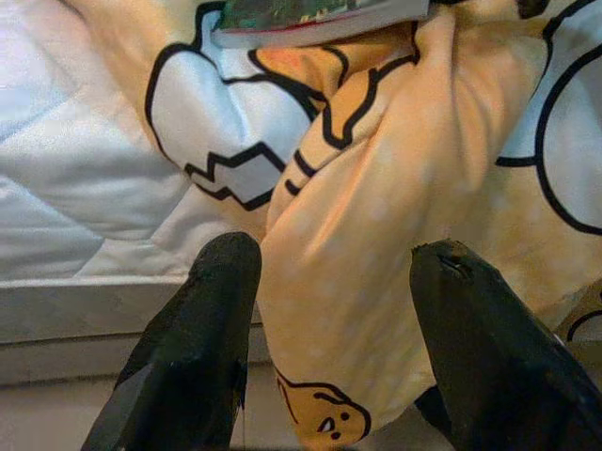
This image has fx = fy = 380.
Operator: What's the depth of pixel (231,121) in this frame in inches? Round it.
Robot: Roughly 8 in.
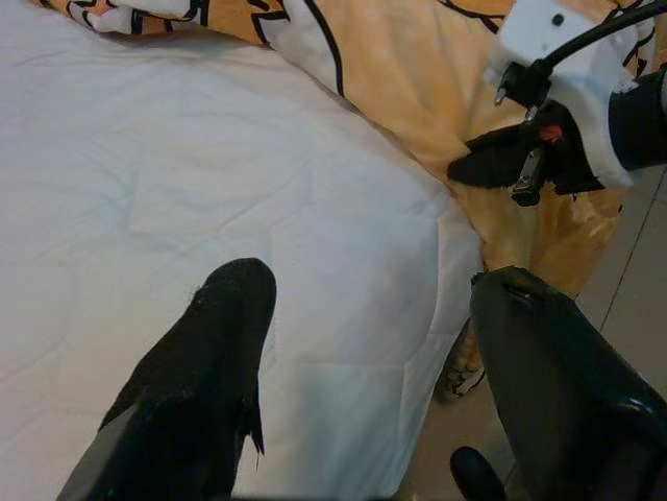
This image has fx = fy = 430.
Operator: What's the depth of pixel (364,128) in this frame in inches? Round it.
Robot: Roughly 13 in.
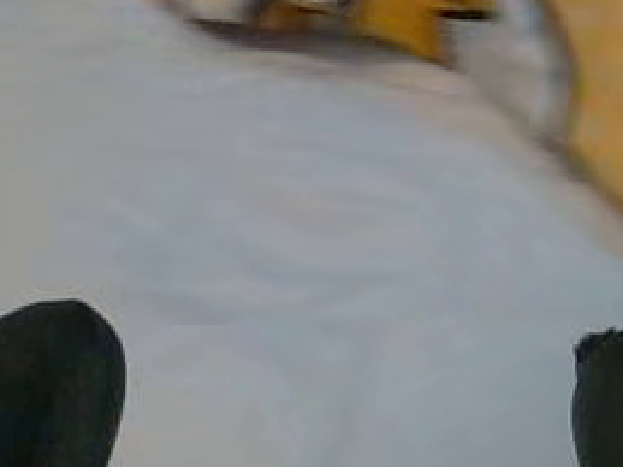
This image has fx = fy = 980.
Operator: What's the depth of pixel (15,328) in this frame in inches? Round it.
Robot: Roughly 4 in.
